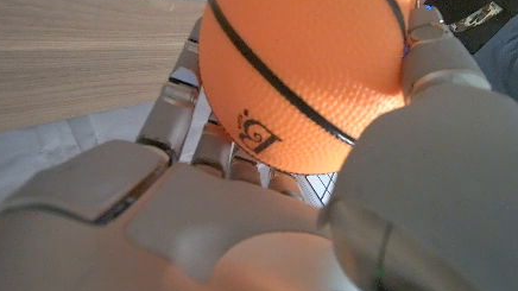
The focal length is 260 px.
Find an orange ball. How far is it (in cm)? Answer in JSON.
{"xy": [303, 49], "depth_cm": 9.0}
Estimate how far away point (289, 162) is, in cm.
10.8
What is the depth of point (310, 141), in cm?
9.9
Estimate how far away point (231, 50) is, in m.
0.099
